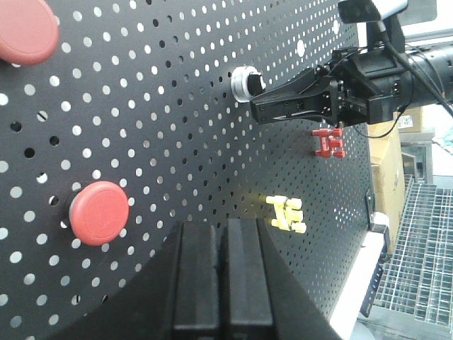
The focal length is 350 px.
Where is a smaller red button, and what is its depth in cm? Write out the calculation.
Pixel: (100, 212)
Edge pixels: (73, 231), (126, 195)
Span in pixels = sqrt((126 - 73)^2 + (231 - 195)^2) = 64 px
Real span: about 3.9 cm
Depth = focal length * real span / span in pixels = 350 * 3.9 / 64 = 21.3 cm
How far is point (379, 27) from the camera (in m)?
0.305
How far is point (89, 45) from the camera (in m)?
0.223
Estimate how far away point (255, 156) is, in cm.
39.7
